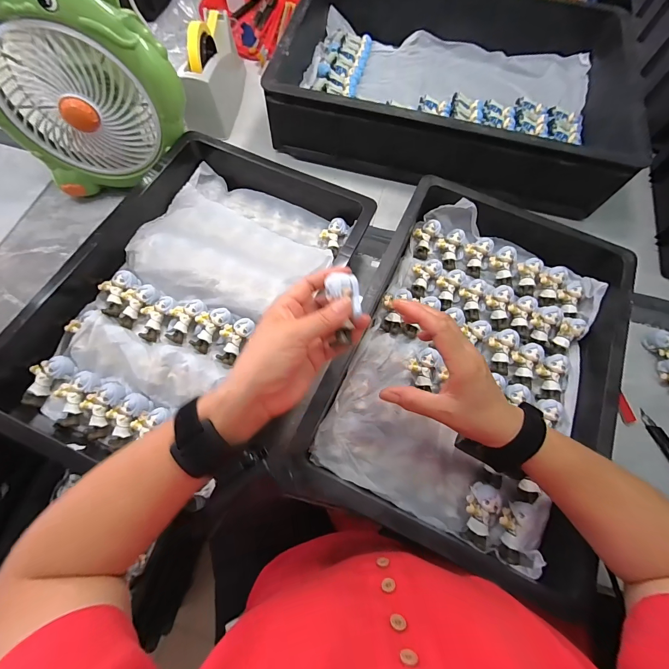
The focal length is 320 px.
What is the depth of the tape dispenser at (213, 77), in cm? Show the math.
Edge pixels: (223, 12), (199, 132)
True span ≈ 21.8 cm
Span in pixels = √((223 − 199)² + (132 − 12)²) = 122 px
Depth = focal length × true span / span in pixels = 320 × 21.8 / 122 = 57.2 cm
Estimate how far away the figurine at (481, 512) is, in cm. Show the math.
Edge pixels: (490, 484), (473, 543)
True span ≈ 6.9 cm
Span in pixels = √((490 − 473)² + (543 − 484)²) = 61 px
Depth = focal length × true span / span in pixels = 320 × 6.9 / 61 = 36.2 cm
